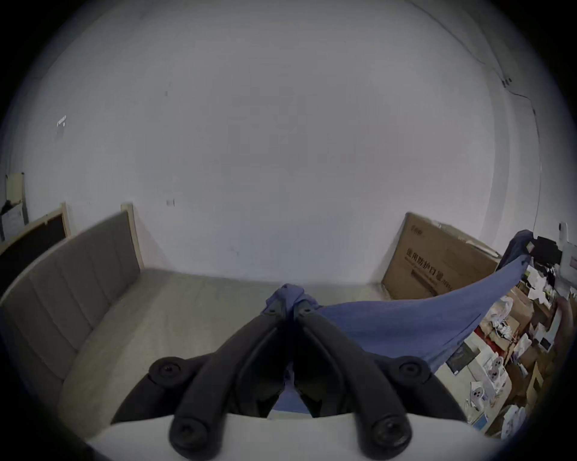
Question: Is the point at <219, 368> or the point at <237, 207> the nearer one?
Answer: the point at <219, 368>

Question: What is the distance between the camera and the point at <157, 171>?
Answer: 62.5 centimeters

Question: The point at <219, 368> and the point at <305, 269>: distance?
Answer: 87.9 centimeters

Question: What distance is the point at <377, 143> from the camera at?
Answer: 69.4 centimeters

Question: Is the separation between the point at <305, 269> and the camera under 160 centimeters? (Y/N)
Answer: Y

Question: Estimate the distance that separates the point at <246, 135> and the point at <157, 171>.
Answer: 46.3 centimeters

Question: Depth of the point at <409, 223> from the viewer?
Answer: 82.1 centimeters

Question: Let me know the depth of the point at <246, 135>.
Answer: 63.4 centimeters

